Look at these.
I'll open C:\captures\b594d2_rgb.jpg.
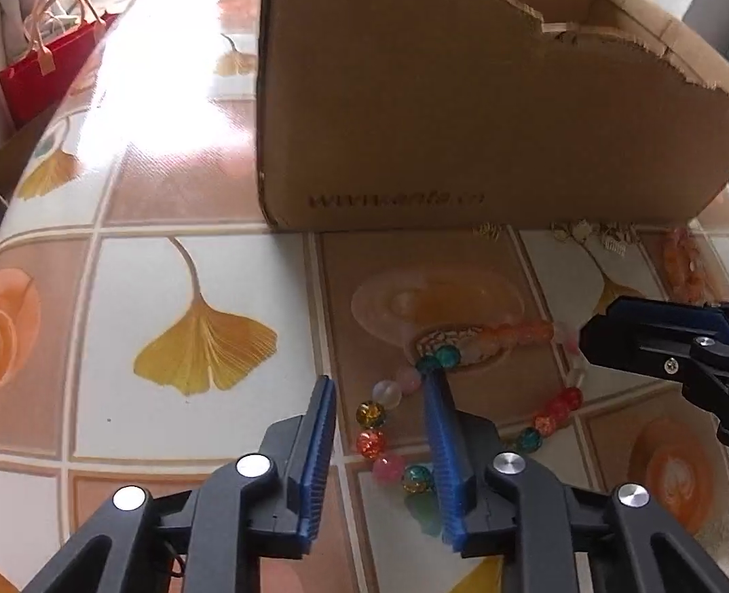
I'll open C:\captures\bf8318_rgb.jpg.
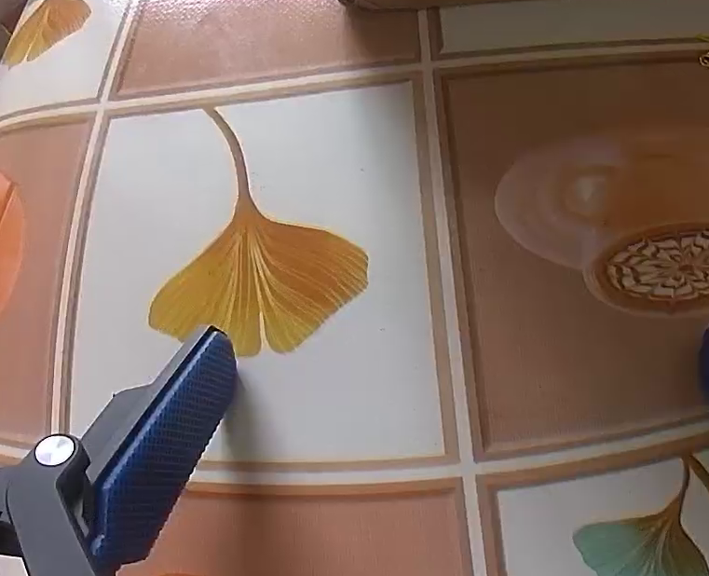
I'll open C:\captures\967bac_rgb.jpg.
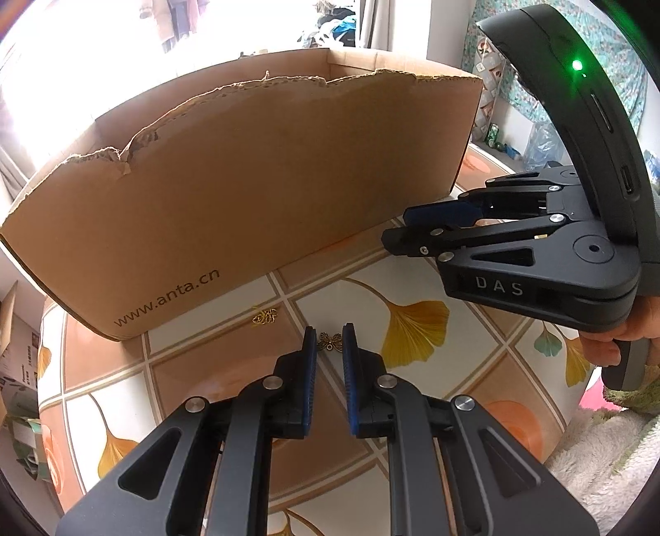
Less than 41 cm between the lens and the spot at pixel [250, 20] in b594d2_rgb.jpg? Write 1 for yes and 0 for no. 1
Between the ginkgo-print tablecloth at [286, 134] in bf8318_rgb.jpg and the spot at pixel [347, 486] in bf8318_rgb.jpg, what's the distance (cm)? About 8.4 cm.
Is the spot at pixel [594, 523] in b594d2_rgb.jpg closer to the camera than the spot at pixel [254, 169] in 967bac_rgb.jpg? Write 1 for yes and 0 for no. 1
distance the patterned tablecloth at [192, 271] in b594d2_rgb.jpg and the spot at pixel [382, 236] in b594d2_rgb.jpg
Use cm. About 8.2 cm.
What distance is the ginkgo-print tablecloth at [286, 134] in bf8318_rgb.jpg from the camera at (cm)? About 14.0 cm.
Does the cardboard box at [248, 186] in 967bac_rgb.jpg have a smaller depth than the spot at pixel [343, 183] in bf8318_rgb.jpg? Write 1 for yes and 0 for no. 1
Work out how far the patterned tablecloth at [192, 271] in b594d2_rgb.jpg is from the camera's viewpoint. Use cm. About 15.6 cm.
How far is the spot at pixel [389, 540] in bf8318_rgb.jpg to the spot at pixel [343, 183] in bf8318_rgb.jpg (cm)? About 8.0 cm.
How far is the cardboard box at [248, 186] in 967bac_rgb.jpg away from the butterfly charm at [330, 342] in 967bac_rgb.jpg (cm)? About 8.7 cm.
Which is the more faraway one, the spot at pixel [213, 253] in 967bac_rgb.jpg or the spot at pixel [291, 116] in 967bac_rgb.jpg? The spot at pixel [213, 253] in 967bac_rgb.jpg.
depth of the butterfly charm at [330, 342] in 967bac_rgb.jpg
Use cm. About 12.9 cm.
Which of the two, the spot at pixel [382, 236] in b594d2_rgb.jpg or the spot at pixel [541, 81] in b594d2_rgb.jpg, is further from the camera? The spot at pixel [382, 236] in b594d2_rgb.jpg.
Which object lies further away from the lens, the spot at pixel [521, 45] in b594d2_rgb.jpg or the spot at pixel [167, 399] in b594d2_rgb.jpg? The spot at pixel [167, 399] in b594d2_rgb.jpg.
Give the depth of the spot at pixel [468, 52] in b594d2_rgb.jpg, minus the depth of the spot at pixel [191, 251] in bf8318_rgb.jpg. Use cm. -2.8 cm.
